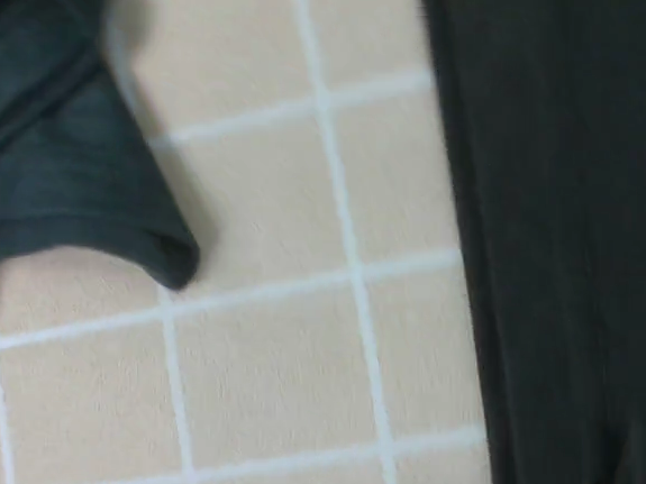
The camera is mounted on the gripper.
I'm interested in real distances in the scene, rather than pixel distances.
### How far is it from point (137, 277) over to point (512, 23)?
10.2 centimetres

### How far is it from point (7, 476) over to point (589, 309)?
14.3 centimetres

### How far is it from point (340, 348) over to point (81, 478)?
7.1 centimetres

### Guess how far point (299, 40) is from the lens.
22.9 centimetres

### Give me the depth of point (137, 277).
23.9 centimetres

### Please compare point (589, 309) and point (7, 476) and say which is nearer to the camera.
point (589, 309)

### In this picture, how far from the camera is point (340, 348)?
22.5 centimetres

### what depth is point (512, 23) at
21.1 centimetres

